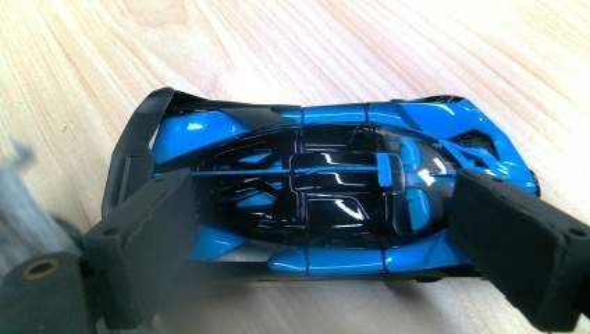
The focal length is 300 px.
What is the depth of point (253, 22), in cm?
16.7
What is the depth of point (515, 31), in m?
0.158
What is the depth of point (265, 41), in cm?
16.2
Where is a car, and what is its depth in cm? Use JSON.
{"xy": [324, 180], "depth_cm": 9.4}
